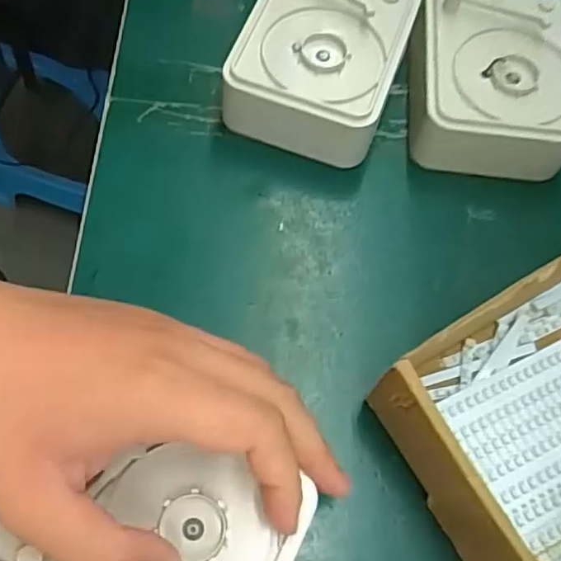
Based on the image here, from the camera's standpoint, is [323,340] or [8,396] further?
[323,340]

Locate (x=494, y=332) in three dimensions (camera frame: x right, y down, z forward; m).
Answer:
(0.122, 0.029, 0.352)

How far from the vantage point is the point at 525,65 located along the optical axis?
0.381 metres

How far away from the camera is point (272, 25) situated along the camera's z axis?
38.0cm

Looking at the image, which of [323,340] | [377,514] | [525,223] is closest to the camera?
[377,514]

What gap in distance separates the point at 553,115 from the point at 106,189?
0.892 ft

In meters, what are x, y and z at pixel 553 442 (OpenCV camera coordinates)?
(0.142, 0.084, 0.321)

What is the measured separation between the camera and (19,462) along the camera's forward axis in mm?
219

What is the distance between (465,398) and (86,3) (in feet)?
1.883

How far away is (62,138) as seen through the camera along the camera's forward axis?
113.2cm

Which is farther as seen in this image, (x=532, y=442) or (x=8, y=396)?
(x=532, y=442)

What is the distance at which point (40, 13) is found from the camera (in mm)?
675

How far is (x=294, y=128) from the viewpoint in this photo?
0.374 metres

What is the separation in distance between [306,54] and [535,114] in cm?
14.0

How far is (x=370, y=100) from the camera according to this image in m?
0.361

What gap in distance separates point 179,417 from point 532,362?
21.2 centimetres

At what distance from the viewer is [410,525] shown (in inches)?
12.18

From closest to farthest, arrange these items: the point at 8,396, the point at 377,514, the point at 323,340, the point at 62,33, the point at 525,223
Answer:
1. the point at 8,396
2. the point at 377,514
3. the point at 323,340
4. the point at 525,223
5. the point at 62,33

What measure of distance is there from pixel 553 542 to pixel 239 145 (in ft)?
0.930

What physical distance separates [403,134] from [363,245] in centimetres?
8.7

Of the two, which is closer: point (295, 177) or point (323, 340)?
point (323, 340)

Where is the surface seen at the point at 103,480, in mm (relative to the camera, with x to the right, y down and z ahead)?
(-75, 85, 256)

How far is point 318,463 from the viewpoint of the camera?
25.9 centimetres
